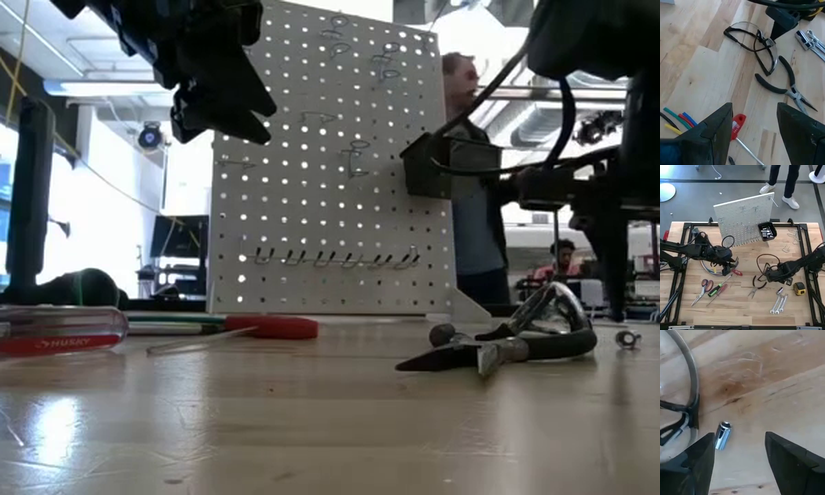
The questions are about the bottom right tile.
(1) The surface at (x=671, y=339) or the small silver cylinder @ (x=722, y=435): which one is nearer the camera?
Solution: the surface at (x=671, y=339)
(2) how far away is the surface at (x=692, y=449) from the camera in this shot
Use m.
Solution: 0.074 m
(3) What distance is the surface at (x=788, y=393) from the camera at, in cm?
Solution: 11.2 cm
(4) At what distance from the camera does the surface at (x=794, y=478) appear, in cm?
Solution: 7.1 cm
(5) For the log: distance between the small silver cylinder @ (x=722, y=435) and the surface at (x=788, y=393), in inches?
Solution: 2.4 in
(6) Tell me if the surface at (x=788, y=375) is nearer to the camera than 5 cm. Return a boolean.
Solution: false
